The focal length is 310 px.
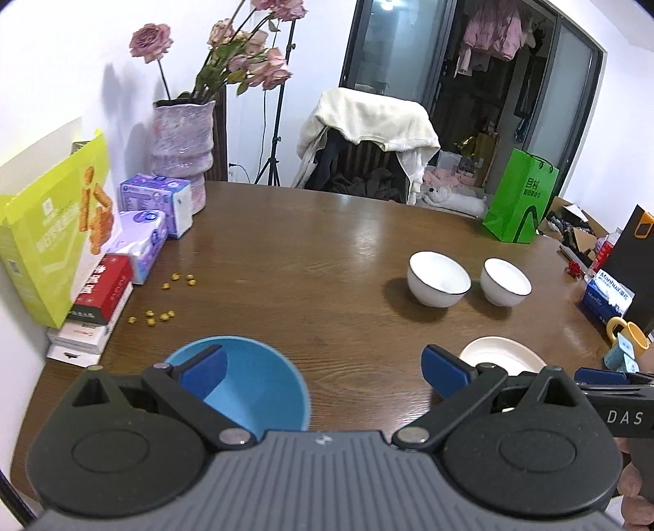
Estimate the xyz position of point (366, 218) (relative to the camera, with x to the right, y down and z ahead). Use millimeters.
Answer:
(100, -135, 740)

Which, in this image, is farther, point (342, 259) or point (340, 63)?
point (340, 63)

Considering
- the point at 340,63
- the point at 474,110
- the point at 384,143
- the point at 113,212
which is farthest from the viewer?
the point at 474,110

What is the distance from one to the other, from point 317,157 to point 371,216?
81.7cm

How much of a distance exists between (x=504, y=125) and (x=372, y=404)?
4.438 meters

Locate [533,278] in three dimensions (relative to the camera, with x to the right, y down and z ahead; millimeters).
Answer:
(560, 14, 686)

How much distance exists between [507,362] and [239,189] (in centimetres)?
71.1

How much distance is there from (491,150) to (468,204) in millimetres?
1398

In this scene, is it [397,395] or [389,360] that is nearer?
[397,395]

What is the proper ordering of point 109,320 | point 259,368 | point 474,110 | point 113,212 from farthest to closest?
point 474,110, point 113,212, point 109,320, point 259,368

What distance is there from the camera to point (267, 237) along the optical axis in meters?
0.601

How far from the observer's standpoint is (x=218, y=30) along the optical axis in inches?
18.50

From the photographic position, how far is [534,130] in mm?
2001

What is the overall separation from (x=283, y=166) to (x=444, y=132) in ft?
9.472

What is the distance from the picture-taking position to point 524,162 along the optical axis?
2.281 feet

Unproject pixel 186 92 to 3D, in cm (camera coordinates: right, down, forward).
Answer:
(-38.8, -50.6, 67.9)

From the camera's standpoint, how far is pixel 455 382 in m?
0.102

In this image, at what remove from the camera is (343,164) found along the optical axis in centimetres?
149.1

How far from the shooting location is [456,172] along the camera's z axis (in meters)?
3.764

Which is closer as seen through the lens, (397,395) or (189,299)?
(397,395)

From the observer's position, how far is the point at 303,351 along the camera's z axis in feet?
1.321

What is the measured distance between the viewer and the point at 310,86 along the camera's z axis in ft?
5.389

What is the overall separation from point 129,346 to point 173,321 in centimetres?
7.7
